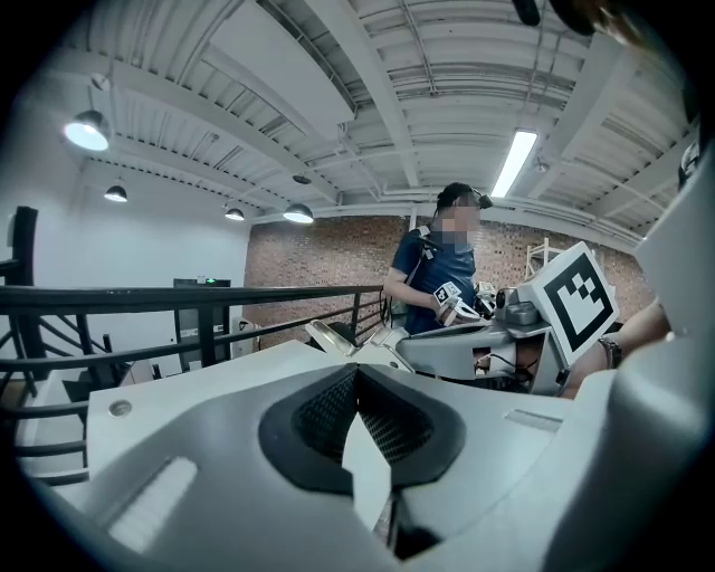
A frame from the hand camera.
For this image, is the spot at pixel x=348, y=213 less than 3 m away from the camera? (Y/N)
Answer:
N
Estimate depth: the spot at pixel x=366, y=280.
Answer:
3.59 m
How distant is the spot at pixel x=478, y=249 from the spot at pixel x=366, y=280?
Answer:
2.32 m
Depth estimate for the spot at pixel x=489, y=221, please.
Answer:
2.68 m
Give the depth of the spot at pixel x=398, y=210 relative to the camera.
Answer:
3.24 m
